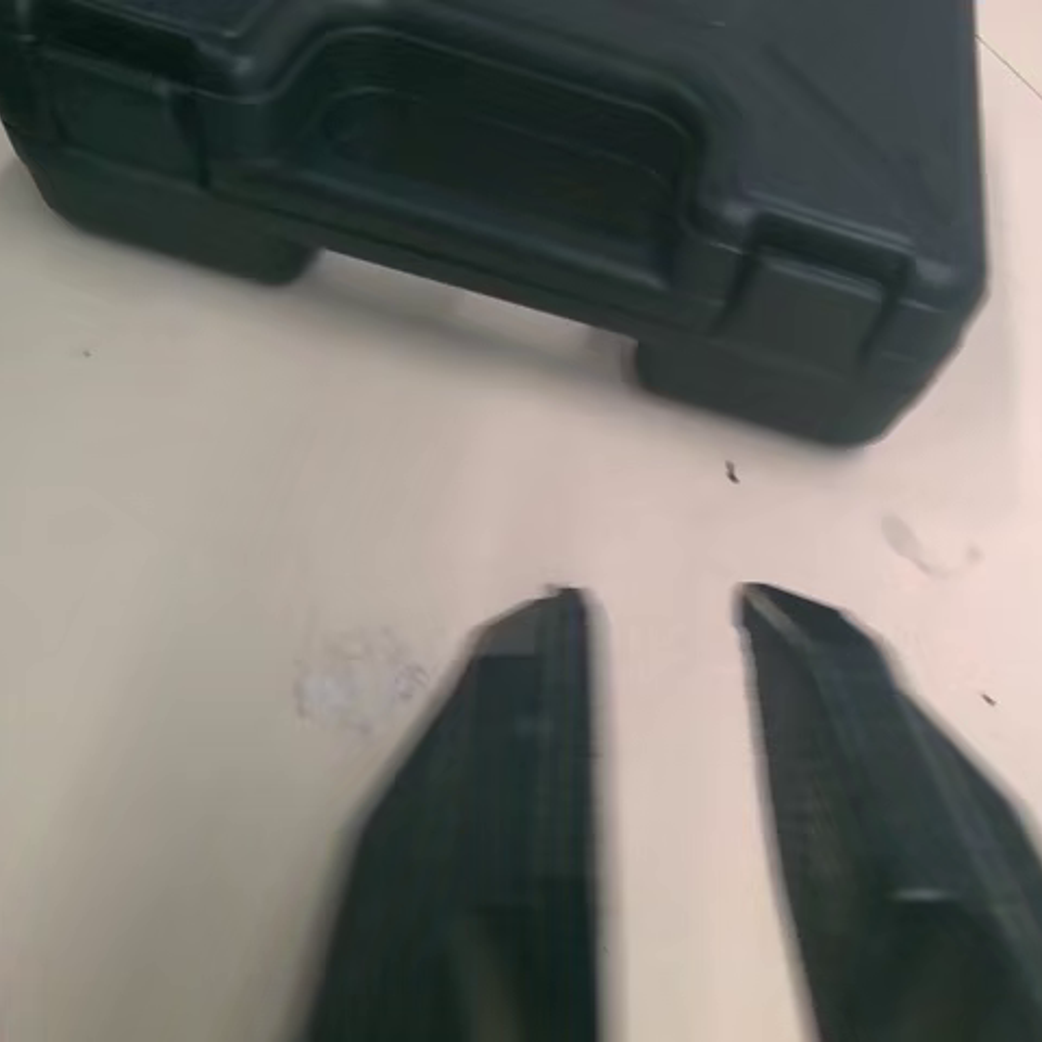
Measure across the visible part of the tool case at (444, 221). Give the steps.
Real size ≈ 20.9 cm
Edges: (77, 221), (982, 221)
Size in pixels = 982 - 77 = 905 px
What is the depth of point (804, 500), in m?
0.212
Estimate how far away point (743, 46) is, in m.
0.191
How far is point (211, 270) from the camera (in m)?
0.207
